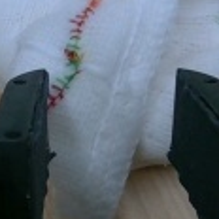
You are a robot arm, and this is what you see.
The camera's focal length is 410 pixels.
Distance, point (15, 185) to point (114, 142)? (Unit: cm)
Straight line: 3.2 cm.

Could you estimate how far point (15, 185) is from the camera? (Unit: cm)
Its depth is about 7.2 cm.

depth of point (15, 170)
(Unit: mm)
Its depth is about 72 mm.

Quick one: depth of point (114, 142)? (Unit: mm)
Approximately 99 mm.

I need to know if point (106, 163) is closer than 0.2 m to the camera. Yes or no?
yes

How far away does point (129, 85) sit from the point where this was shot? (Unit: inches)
I'd say 4.0 in.

